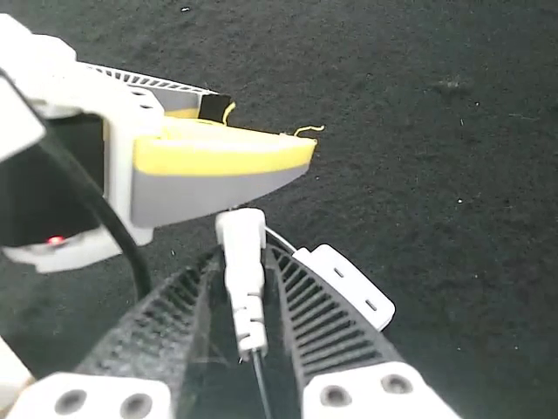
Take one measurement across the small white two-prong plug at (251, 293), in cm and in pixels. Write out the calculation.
Real span ≈ 4.3 cm
Opposite edges: (238, 210), (261, 353)
Span in the image = √((261 - 238)² + (353 - 210)²) = 145 px
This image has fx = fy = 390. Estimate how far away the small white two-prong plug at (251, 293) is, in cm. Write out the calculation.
Depth = focal length × real span / span in the image = 390 × 4.3 / 145 = 11.6 cm
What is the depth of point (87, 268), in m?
0.221
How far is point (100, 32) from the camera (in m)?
0.329
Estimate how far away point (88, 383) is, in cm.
7.4
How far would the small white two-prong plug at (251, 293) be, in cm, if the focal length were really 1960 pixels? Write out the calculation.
Depth = focal length × real span / span in the image = 1960 × 4.3 / 145 = 58.1 cm
